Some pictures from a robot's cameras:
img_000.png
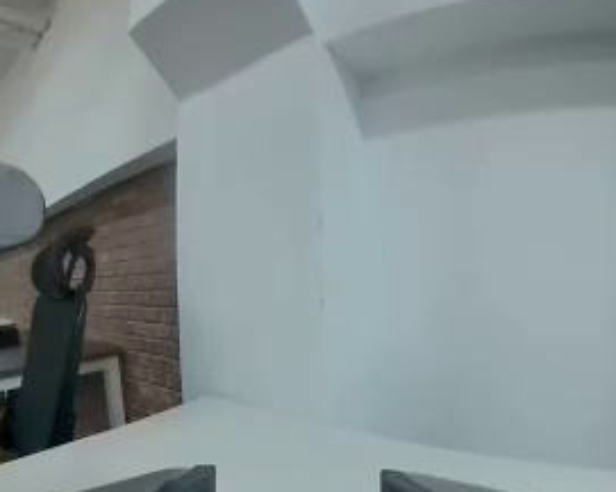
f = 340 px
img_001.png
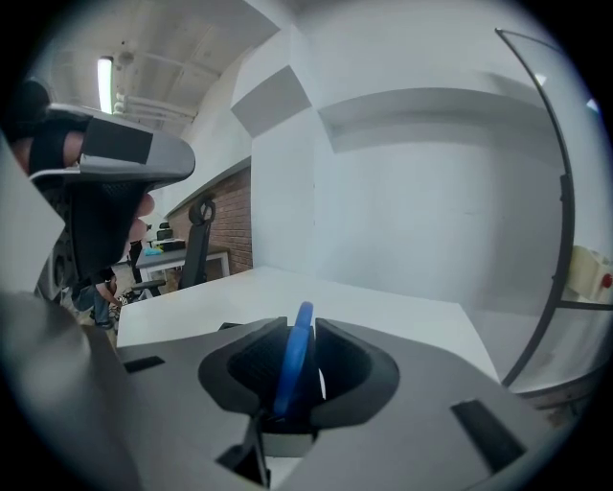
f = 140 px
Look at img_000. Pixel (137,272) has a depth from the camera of 1.237 m.
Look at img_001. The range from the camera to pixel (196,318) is 0.275 m.
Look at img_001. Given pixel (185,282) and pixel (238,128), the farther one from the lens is pixel (238,128).
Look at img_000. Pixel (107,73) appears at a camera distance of 1.212 m.
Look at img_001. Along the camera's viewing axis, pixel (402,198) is 0.506 m out.
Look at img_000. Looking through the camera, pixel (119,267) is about 1.314 m away.
